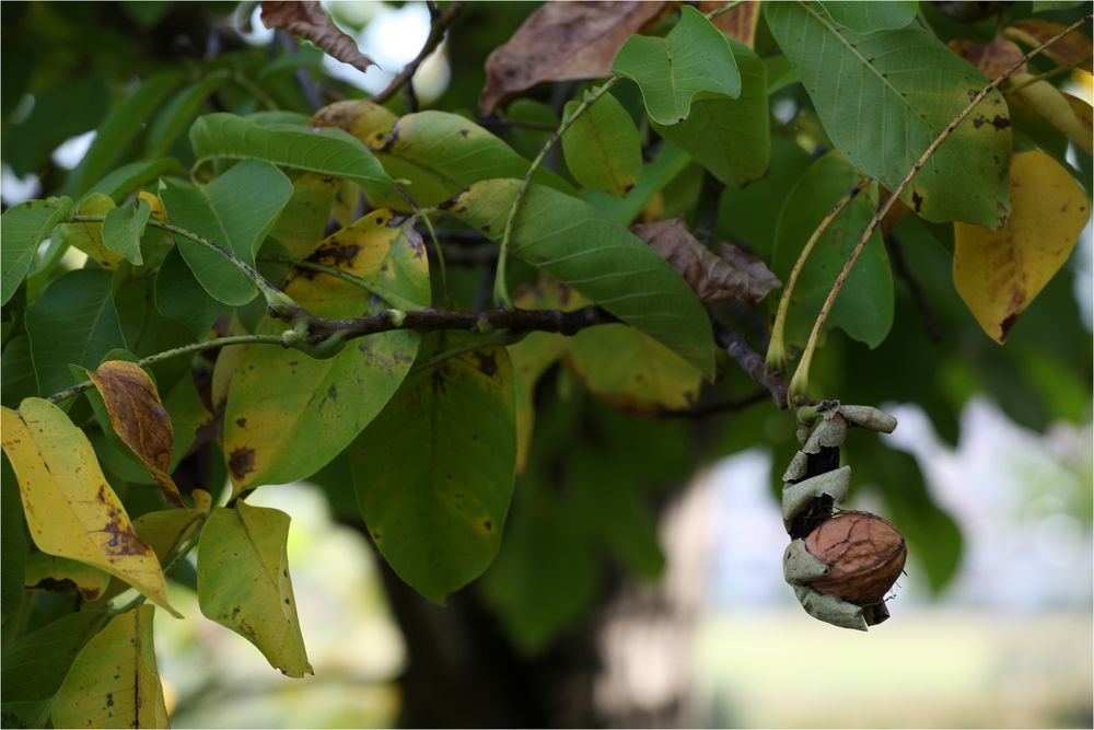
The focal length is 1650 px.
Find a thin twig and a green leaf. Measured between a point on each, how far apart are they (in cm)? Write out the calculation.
Thin twig: at (526, 183), depth ~ 69.6 cm
Green leaf: at (338, 381), depth ~ 66.4 cm
Difference in the image plane ~ 11.2 cm
Depth difference = 69.6 - 66.4 = 3.2 cm
Straight-line distance = sqrt(difference in the image plane**2 + depth difference**2) = sqrt(11.2**2 + 3.2**2) = 11.6 cm
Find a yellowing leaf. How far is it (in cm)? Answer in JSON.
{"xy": [251, 582], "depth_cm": 63.8}
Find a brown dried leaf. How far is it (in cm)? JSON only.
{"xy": [139, 418], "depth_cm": 60.6}
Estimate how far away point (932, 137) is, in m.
0.683
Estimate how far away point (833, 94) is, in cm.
69.4
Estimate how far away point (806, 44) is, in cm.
70.3
